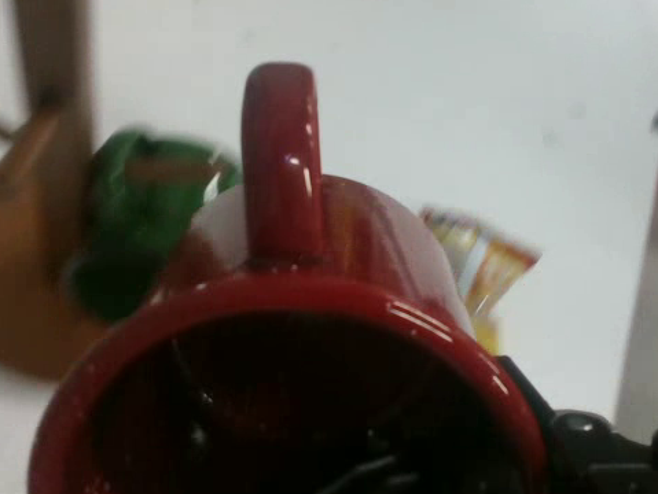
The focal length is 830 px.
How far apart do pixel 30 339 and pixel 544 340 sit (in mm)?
314

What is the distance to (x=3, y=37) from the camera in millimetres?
531

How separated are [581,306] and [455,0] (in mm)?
255

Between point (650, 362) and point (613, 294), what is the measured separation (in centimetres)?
64.8

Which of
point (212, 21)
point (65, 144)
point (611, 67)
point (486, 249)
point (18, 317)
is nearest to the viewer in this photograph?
point (65, 144)

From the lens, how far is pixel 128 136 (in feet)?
1.262

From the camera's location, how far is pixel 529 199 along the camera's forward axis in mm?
584

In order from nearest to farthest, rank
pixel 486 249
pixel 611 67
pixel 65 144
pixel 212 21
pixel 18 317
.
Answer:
pixel 65 144 < pixel 18 317 < pixel 486 249 < pixel 212 21 < pixel 611 67

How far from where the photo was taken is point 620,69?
655mm

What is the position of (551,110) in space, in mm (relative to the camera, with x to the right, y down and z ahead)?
(166, -102, 621)

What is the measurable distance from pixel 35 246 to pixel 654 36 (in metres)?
0.506

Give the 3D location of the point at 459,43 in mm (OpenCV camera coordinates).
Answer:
(98, -154, 625)

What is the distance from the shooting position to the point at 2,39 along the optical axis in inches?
20.90

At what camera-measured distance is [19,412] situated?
17.59 inches

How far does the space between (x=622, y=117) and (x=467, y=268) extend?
0.223 meters

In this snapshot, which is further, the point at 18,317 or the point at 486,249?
the point at 486,249

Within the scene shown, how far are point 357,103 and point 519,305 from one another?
0.178 meters

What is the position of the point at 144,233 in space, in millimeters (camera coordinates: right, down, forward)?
(-81, -6, 368)

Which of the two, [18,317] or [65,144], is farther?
[18,317]

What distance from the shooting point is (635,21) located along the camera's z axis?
0.680 meters

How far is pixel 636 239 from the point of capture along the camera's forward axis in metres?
0.593

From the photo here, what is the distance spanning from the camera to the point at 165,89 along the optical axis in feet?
1.794

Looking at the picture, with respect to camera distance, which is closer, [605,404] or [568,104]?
[605,404]
